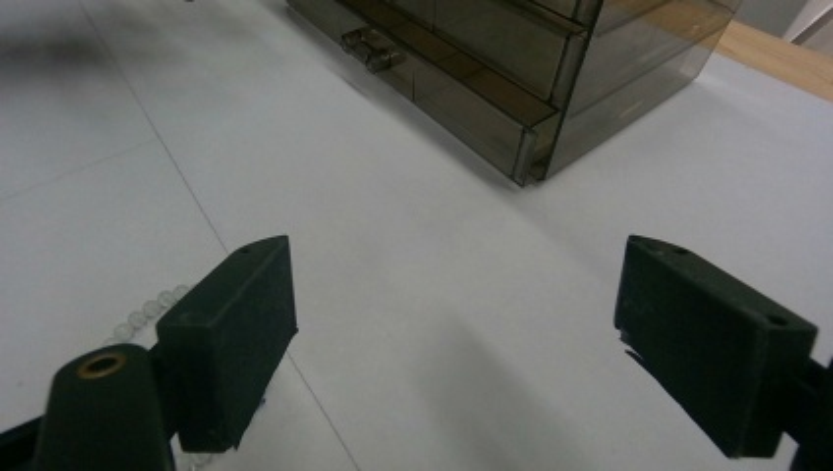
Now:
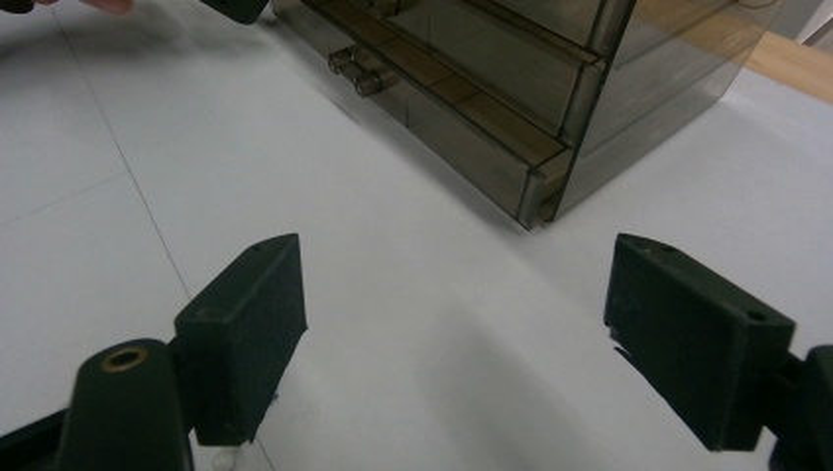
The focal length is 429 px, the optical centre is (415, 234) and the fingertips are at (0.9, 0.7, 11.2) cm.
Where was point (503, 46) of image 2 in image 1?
[501, 22]
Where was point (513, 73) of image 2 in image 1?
[510, 46]
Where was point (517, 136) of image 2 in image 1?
[513, 102]
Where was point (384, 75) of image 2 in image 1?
[393, 53]
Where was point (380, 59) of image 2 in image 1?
[390, 39]
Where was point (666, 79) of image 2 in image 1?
[642, 54]
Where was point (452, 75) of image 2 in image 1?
[456, 52]
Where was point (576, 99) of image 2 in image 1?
[563, 66]
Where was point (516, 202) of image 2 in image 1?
[512, 162]
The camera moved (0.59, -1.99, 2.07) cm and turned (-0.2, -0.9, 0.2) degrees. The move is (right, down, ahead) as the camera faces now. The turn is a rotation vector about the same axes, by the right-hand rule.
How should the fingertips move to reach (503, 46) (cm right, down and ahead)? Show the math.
Match in image 1: (501, 22)
Lens distortion: small
Without the rotation = (501, 22) rotated by (0.2, 0.9, -0.2) degrees = (507, 19)
Disparity in y = 19 - 46 = -27 px
Pixels from centre = 19 - 234 = -215 px
Depth = (focal length * move down - pixels from centre * move ahead) / disparity = (429 * (-1.99) - (-215) * 2.07) / (-27) = (-853.71 - (-445.05)) / (-27) = -408.66 / (-27) = 15.1 cm
Right of the camera = (x - centre x) * depth / focal length = (503 - 415) * 15.1 / 429 = 3.1 cm
Down from the camera = (y - centre y) * depth / focal length = (46 - 234) * 15.1 / 429 = -6.6 cm
Offset = (right, down, depth) - fingertips = (3.1, -6.6, 15.1) - (0.9, 0.7, 11.2) = (2.2, -7.3, 3.9) cm
Is that point where the fingertips would close? no
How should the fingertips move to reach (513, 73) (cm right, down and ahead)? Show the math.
Match in image 1: (510, 46)
Lens distortion: small
Without the rotation = (510, 46) rotated by (0.2, 0.9, -0.2) degrees = (517, 43)
Disparity in y = 43 - 73 = -30 px
Pixels from centre = 43 - 234 = -191 px
Depth = (focal length * move down - pixels from centre * move ahead) / disparity = (429 * (-1.99) - (-191) * 2.07) / (-30) = (-853.71 - (-395.37)) / (-30) = -458.34 / (-30) = 15.3 cm
Right of the camera = (x - centre x) * depth / focal length = (513 - 415) * 15.3 / 429 = 3.5 cm
Down from the camera = (y - centre y) * depth / focal length = (73 - 234) * 15.3 / 429 = -5.7 cm
Offset = (right, down, depth) - fingertips = (3.5, -5.7, 15.3) - (0.9, 0.7, 11.2) = (2.6, -6.4, 4.1) cm
Is that point where the fingertips would close? no
